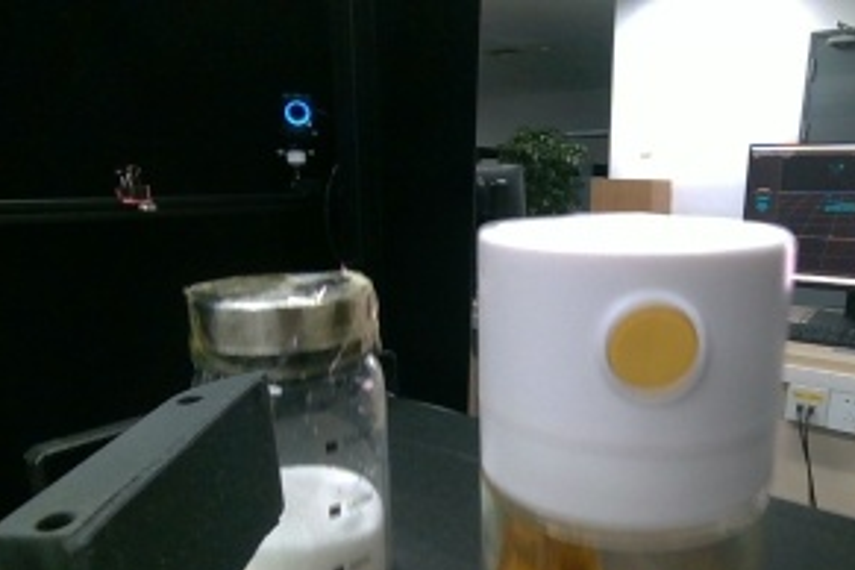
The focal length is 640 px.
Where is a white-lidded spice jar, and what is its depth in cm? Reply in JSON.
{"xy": [636, 453], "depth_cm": 11.4}
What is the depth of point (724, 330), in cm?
11.2
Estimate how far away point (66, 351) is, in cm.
123.6
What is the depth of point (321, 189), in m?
1.63
